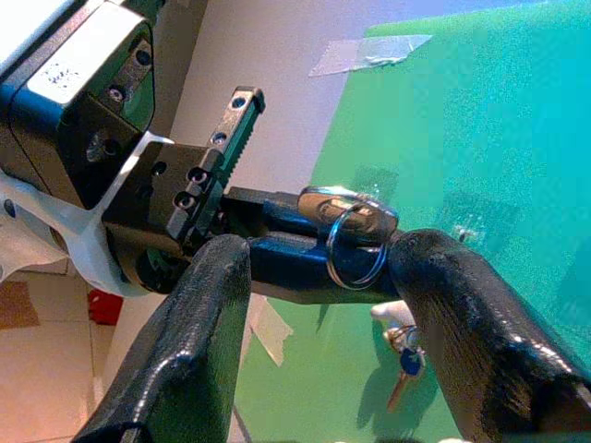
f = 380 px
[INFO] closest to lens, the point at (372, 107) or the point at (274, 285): the point at (274, 285)
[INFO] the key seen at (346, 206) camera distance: 10.3 cm
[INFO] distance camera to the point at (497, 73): 26.4 cm
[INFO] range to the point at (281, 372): 39.2 cm
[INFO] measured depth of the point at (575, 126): 21.8 cm
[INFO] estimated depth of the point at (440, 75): 30.4 cm
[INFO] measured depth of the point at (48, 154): 8.9 cm
